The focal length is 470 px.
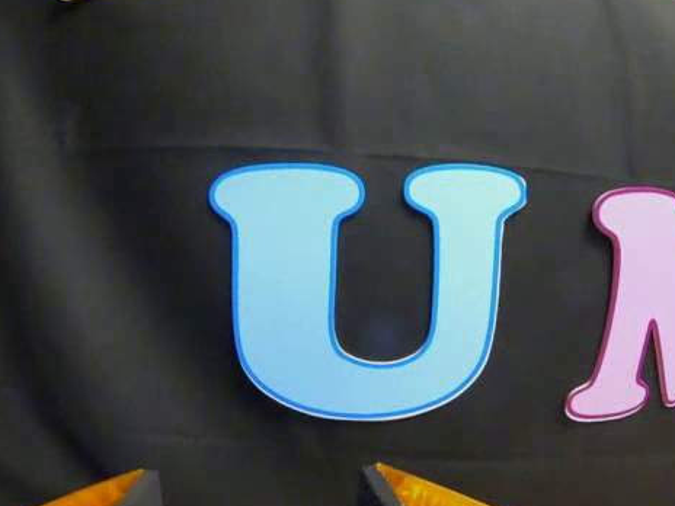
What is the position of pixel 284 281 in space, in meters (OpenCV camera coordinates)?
(-0.057, 0.035, 0.502)

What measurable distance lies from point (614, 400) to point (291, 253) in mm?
440

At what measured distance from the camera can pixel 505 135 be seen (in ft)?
1.534

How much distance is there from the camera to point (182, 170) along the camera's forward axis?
0.502 m

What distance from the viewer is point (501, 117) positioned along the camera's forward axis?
0.466 meters

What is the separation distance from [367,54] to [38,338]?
55.8 centimetres

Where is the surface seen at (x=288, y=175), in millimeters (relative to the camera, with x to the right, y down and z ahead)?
(-51, -96, 494)

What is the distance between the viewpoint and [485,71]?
464 mm

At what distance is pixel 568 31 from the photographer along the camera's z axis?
0.445 m

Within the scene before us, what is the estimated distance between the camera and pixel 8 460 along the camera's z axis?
48.7 cm

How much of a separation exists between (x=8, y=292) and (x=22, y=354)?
9.6 cm

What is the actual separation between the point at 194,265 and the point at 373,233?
0.672 ft

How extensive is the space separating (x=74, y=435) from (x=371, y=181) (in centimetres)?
51.7

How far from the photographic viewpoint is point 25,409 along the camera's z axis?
497mm

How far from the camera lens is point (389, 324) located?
0.492 metres

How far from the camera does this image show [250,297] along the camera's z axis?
50.3 centimetres

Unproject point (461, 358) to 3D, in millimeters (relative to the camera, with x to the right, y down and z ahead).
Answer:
(138, 127, 482)

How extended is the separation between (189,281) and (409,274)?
0.806ft
